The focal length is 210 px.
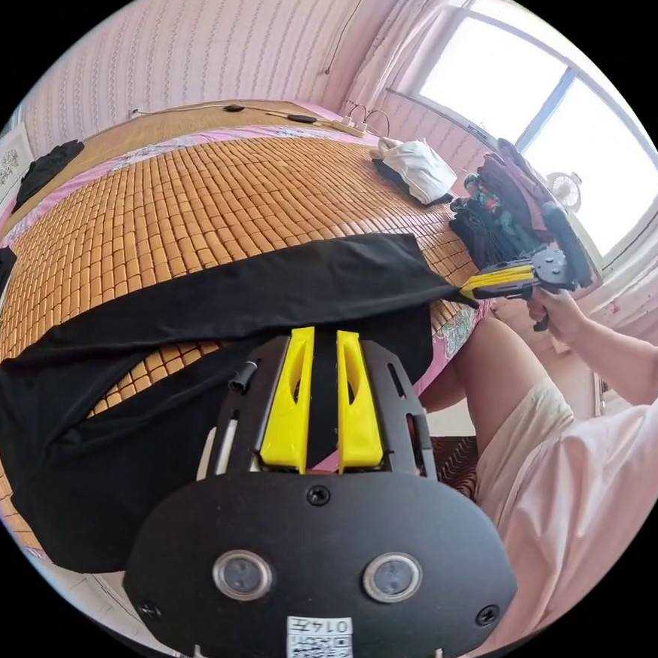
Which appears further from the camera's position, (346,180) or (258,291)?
(346,180)

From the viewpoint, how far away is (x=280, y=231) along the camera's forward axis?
374 mm

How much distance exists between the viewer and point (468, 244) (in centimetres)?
61.8

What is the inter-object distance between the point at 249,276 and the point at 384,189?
0.598 metres

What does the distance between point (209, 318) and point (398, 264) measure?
1.179 ft

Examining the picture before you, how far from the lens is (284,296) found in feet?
0.992

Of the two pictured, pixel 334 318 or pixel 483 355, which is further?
pixel 483 355

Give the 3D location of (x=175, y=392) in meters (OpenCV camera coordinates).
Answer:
(-0.172, 0.071, 0.196)

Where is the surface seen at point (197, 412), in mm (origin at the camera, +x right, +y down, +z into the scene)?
(-145, 93, 199)

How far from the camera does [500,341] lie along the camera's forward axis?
17.15 inches

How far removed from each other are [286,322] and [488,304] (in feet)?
2.065

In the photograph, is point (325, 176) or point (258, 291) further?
point (325, 176)

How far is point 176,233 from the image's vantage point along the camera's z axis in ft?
0.993

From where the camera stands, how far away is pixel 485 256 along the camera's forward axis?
574 millimetres

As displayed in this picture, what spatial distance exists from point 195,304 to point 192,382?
107mm

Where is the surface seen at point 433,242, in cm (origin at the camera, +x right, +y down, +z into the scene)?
(30.4, -25.3, 55.1)

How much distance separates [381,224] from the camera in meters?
0.496

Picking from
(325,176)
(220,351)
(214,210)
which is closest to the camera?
(220,351)

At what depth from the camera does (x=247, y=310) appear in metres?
0.275

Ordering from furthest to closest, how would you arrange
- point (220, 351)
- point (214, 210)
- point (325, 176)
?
point (325, 176), point (214, 210), point (220, 351)

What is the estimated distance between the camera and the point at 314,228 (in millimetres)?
404

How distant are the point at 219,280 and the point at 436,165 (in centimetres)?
92.2

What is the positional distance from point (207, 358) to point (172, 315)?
0.271ft
